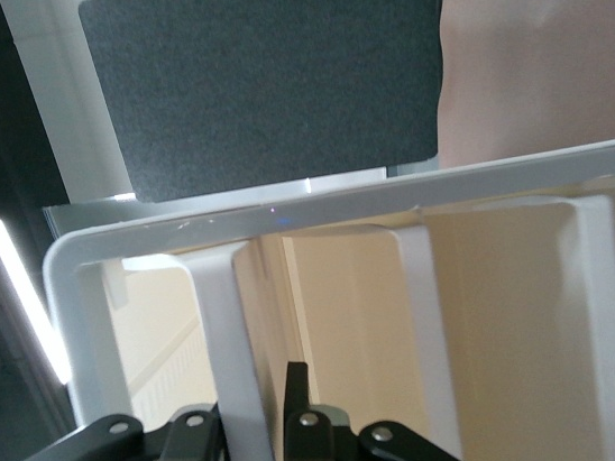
From where the picture was taken, the spot at pixel [122, 369] is about 17.9 centimetres away.
The image puts the spot at pixel [499, 379] at a depth of 24.8 centimetres.
From the lens, the spot at pixel [361, 417] is about 30.0 centimetres away.
The spot at pixel [574, 408] has a depth from the camera of 19.4 centimetres.
From the lens, the spot at pixel [562, 134] is about 32.3 centimetres away.
